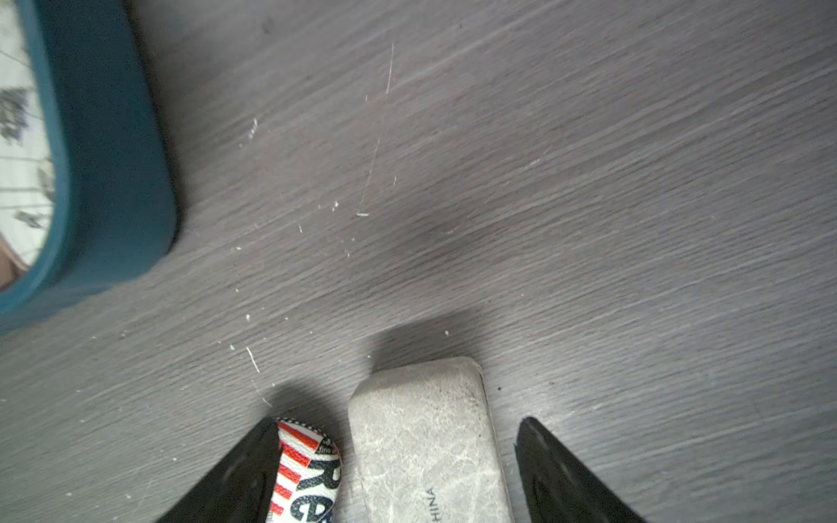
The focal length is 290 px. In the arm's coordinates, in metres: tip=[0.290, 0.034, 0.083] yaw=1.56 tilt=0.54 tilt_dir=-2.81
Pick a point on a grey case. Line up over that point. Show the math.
Grey case: at (426, 453)
Going straight down, the gripper lands at: (422, 386)
Offset right in the image ≈ 0.002 m
Offset up in the image ≈ -0.029 m
Image right, in the arm's axes = (cos(yaw), sin(yaw)) = (cos(1.56), sin(1.56)) = (0.011, 1.000)
Image up, in the arm's axes = (-sin(yaw), cos(yaw)) = (-1.000, 0.011)
Move = offset right × image right + offset up × image up = 0.002 × (0.011, 1.000) + (-0.029) × (-1.000, 0.011) = (0.029, 0.002) m
New position = tip + move = (0.290, 0.034) + (0.029, 0.002) = (0.319, 0.036) m
Distance to move = √(0.029² + 0.002²) = 0.029 m
Lined up before moving (within 0.02 m)? 0.029 ≥ 0.02, so no
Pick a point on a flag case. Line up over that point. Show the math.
Flag case: at (307, 466)
Going straight down, the gripper lands at: (422, 386)
Offset right in the image ≈ -0.061 m
Offset up in the image ≈ -0.046 m
Image right, in the arm's axes = (cos(yaw), sin(yaw)) = (cos(1.56), sin(1.56)) = (0.011, 1.000)
Image up, in the arm's axes = (-sin(yaw), cos(yaw)) = (-1.000, 0.011)
Move = offset right × image right + offset up × image up = -0.061 × (0.011, 1.000) + (-0.046) × (-1.000, 0.011) = (0.045, -0.062) m
New position = tip + move = (0.290, 0.034) + (0.045, -0.062) = (0.335, -0.028) m
Distance to move = √(0.045² + (-0.062)²) = 0.077 m
Lined up before moving (within 0.02 m)? 0.077 ≥ 0.02, so no
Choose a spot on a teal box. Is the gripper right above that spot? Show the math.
Teal box: at (113, 180)
Going straight down, the gripper lands at: (422, 386)
Offset right in the image ≈ -0.147 m
Offset up in the image ≈ 0.089 m
Image right, in the arm's axes = (cos(yaw), sin(yaw)) = (cos(1.56), sin(1.56)) = (0.011, 1.000)
Image up, in the arm's axes = (-sin(yaw), cos(yaw)) = (-1.000, 0.011)
Move = offset right × image right + offset up × image up = -0.147 × (0.011, 1.000) + 0.089 × (-1.000, 0.011) = (-0.091, -0.146) m
New position = tip + move = (0.290, 0.034) + (-0.091, -0.146) = (0.199, -0.112) m
Distance to move = √((-0.091)² + (-0.146)²) = 0.172 m
Lined up (within 0.02 m)? 0.172 ≥ 0.02, so no
